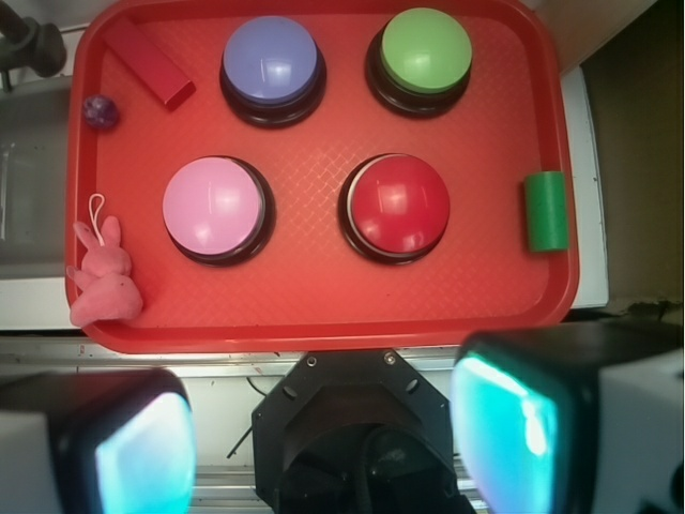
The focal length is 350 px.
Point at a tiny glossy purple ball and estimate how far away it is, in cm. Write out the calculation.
Pixel: (100, 109)
Opposite edges: (84, 111), (118, 111)
Size in pixels = 118 - 84 = 34 px
Real size ≈ 2.5 cm
Distance = focal length · real size / size in pixels = 350 · 2.5 / 34 = 25.7 cm
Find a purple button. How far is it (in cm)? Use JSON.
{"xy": [272, 62], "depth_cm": 25.5}
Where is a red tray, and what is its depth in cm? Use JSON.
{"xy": [310, 295], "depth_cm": 28.3}
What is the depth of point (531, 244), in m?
0.285
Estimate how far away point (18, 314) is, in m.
0.283
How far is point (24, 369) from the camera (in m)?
0.279
